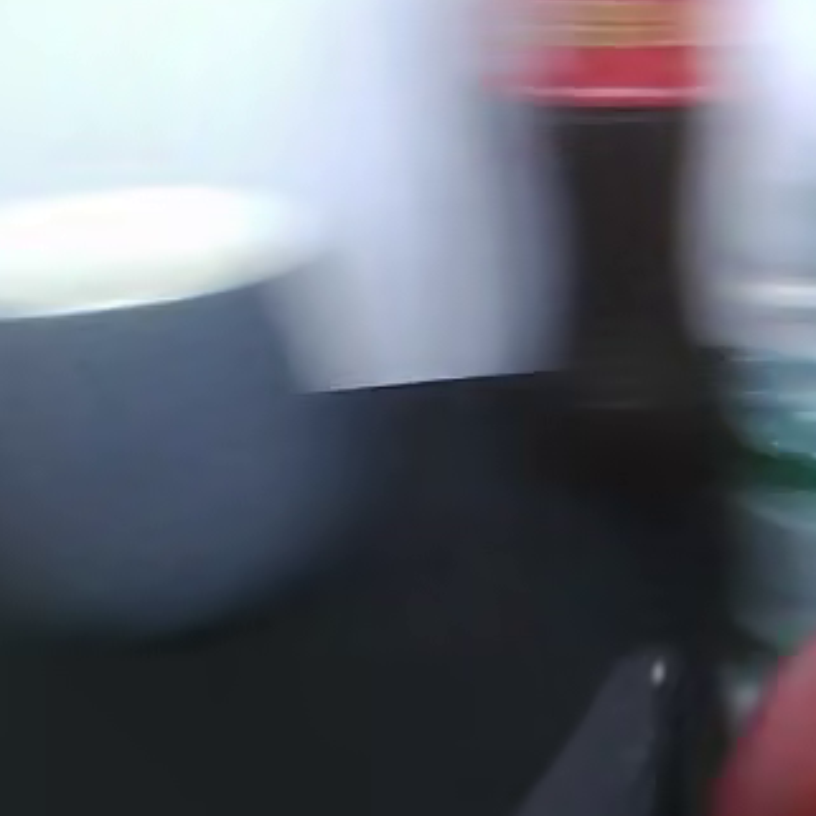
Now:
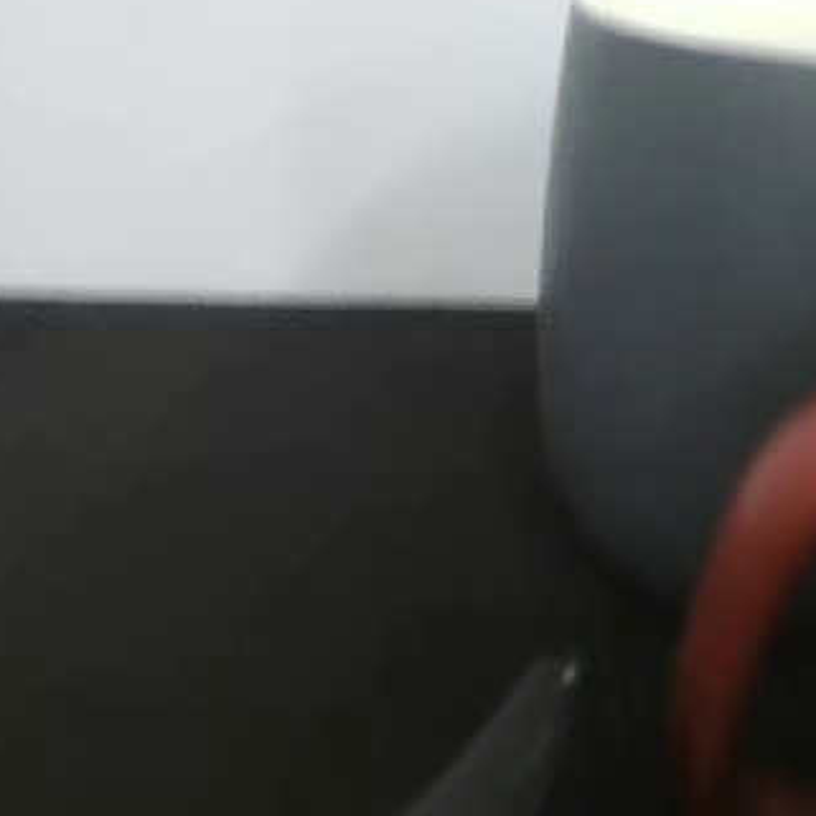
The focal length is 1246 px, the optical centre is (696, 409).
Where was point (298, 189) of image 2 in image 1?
out of view
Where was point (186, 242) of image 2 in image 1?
out of view
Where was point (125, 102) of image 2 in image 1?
out of view
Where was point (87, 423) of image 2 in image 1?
out of view
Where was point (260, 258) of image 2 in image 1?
out of view
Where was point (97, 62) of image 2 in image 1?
out of view
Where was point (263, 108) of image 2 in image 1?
out of view
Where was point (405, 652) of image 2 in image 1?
out of view
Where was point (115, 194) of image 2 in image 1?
out of view
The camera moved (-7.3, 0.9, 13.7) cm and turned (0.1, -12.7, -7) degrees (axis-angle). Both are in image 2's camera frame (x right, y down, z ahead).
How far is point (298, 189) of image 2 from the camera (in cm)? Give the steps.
In image 1: out of view, so can't triangulate
Depth: about 28.2 cm
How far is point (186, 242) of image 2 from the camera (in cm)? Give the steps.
In image 1: out of view, so can't triangulate
Depth: about 28.7 cm
